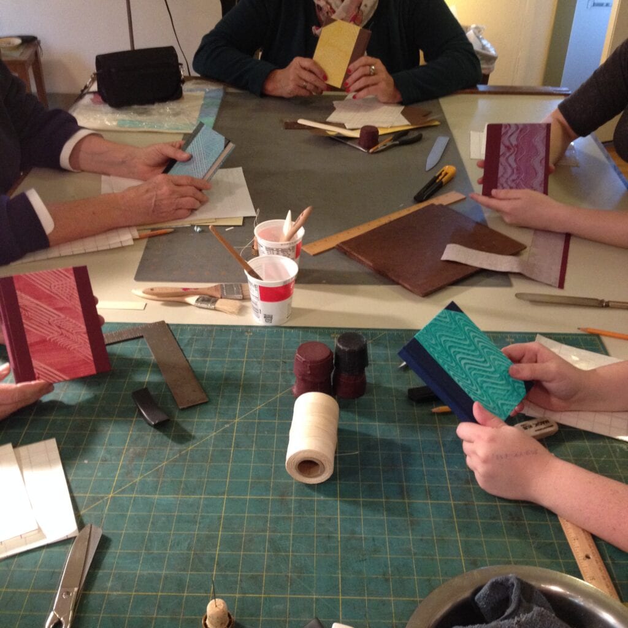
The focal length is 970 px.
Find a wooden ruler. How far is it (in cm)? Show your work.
Location: (376, 222)
Edges: (304, 250), (463, 194)
Apparent size = √((463 - 304)² + (250 - 194)²) = 169 px
Real size ≈ 27.6 cm
Depth = focal length × real size / apparent size = 970 × 27.6 / 169 = 158.4 cm
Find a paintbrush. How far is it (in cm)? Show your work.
Location: (197, 302)
Edges: (132, 291), (238, 308)
Apparent size = √((238 - 132)² + (308 - 291)²) = 107 px
Real size ≈ 15.9 cm
Depth = focal length × real size / apparent size = 970 × 15.9 / 107 = 144.1 cm
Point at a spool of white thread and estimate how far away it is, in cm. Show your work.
Location: (313, 438)
Edges: (307, 483), (318, 392)
Apparent size = √((318 - 307)² + (483 - 392)²) = 92 px
Real size ≈ 11.3 cm
Depth = focal length × real size / apparent size = 970 × 11.3 / 92 = 119.1 cm
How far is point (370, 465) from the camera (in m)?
1.21
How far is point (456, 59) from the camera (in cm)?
207.0
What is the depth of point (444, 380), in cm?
125.2
